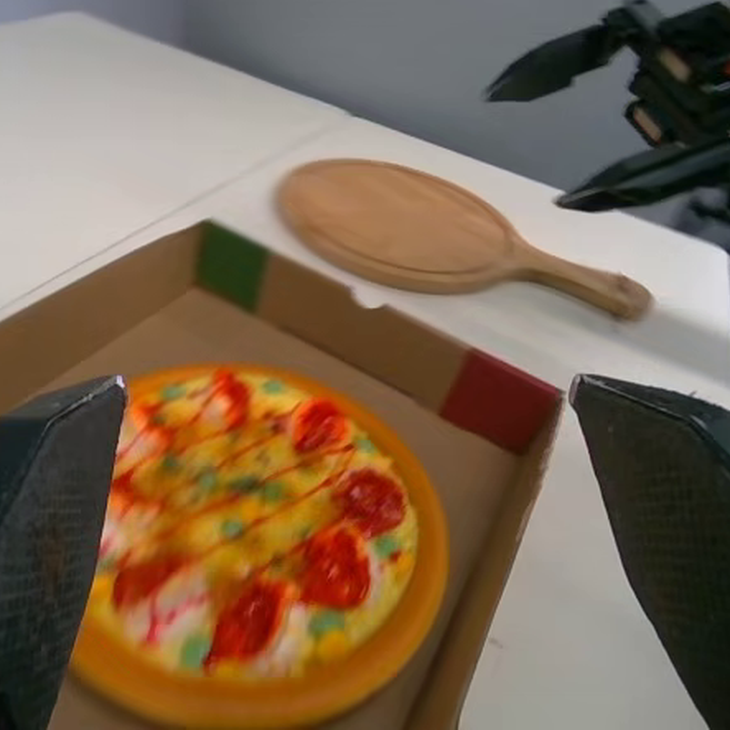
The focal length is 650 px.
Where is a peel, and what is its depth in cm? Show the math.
Position in the image: (409, 229)
Edge pixels: (276, 192), (653, 300)
Size in pixels = √((653 − 276)² + (300 − 192)²) = 392 px
True size ≈ 28.9 cm
Depth = focal length × true size ÷ size in pixels = 650 × 28.9 ÷ 392 = 47.9 cm
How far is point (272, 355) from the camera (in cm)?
34.6
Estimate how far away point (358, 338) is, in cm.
33.0
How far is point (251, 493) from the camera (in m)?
0.258
